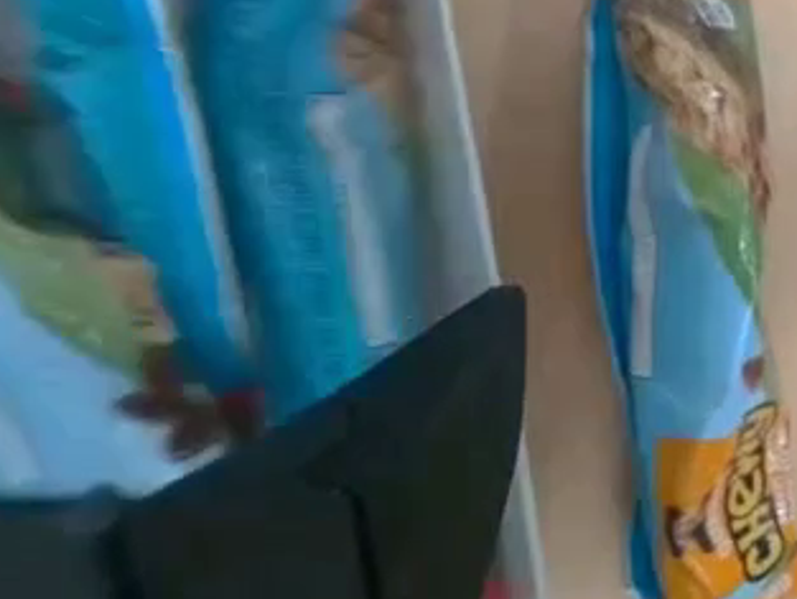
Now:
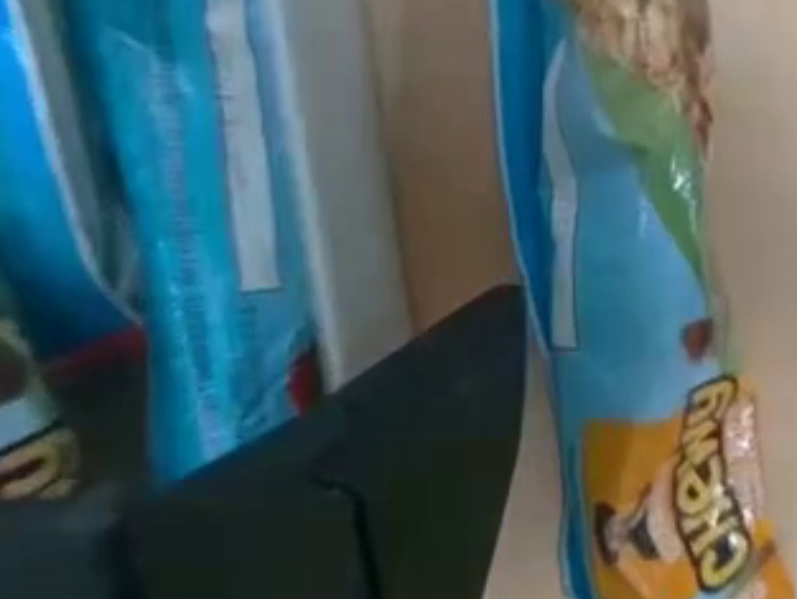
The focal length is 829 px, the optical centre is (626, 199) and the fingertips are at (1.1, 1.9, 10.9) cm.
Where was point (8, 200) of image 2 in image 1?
[180, 281]
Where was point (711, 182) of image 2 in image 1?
[768, 248]
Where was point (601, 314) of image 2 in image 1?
[673, 350]
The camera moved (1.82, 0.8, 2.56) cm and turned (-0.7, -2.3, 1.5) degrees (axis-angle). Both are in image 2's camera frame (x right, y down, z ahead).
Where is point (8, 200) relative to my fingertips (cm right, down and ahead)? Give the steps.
Match in image 1: (180, 281)
Lens distortion: small
Corrected for the turn = (180, 281) rotated by (0.7, 2.3, -1.5) degrees = (225, 280)
Disparity in x = 225 - 8 = 217 px
Pixels from centre = 225 - 626 = -401 px
Depth = (focal length · move right - pixels from centre · move ahead) / disparity = (829 · 1.82 - (-401) · 2.56) / 217 = (1508.78 - (-1026.56)) / 217 = 2535.34 / 217 = 11.7 cm
Right of the camera = (x - centre x) · depth / focal length = (8 - 626) · 11.7 / 829 = -8.7 cm
Down from the camera = (y - centre y) · depth / focal length = (200 - 199) · 11.7 / 829 = 0.0 cm
From the fingertips = (right, down, depth) - fingertips = (-8.7, 0.0, 11.7) - (1.1, 1.9, 10.9) = (-9.8, -1.9, 0.8) cm
Between the fingers? no
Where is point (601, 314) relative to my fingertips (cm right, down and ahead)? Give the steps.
Match in image 1: (673, 350)
Lens distortion: small
Corrected for the turn = (673, 350) rotated by (0.7, 2.3, -1.5) degrees = (710, 338)
Disparity in x = 710 - 601 = 109 px
Pixels from centre = 710 - 626 = 84 px
Depth = (focal length · move right - pixels from centre · move ahead) / disparity = (829 · 1.82 - 84 · 2.56) / 109 = (1508.78 - 215.04) / 109 = 1293.74 / 109 = 11.9 cm
Right of the camera = (x - centre x) · depth / focal length = (601 - 626) · 11.9 / 829 = -0.4 cm
Down from the camera = (y - centre y) · depth / focal length = (314 - 199) · 11.9 / 829 = 1.7 cm
From the fingertips = (right, down, depth) - fingertips = (-0.4, 1.7, 11.9) - (1.1, 1.9, 10.9) = (-1.5, -0.2, 1.0) cm
Between the fingers? maybe
